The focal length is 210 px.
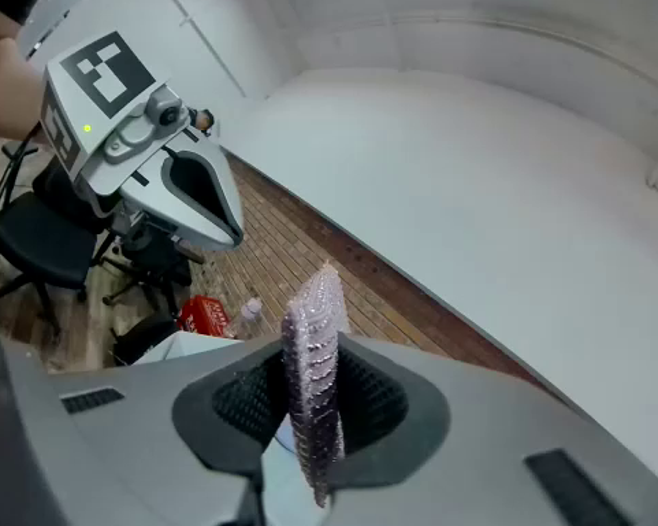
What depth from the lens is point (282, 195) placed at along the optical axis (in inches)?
65.01

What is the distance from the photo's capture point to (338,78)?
5.675 feet

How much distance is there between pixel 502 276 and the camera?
724mm

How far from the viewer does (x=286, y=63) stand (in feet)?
6.170

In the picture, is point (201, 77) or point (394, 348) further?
point (201, 77)

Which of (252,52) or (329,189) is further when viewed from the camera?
(252,52)

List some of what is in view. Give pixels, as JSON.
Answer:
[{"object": "scrubber", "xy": [315, 351]}]

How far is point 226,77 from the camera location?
1731 mm

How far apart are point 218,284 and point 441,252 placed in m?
1.530

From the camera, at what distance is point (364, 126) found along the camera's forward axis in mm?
1308

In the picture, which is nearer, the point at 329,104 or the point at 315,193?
the point at 315,193

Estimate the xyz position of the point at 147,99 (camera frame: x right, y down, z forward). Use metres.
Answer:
(-0.131, -0.113, 0.089)

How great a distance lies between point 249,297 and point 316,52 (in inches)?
106.21

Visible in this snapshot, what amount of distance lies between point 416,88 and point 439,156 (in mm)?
818

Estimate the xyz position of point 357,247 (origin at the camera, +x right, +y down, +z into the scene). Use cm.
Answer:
(16.9, -9.0, 120.9)

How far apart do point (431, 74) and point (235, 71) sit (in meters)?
2.190

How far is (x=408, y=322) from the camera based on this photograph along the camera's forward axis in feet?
3.150

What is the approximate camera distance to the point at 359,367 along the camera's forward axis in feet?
0.281
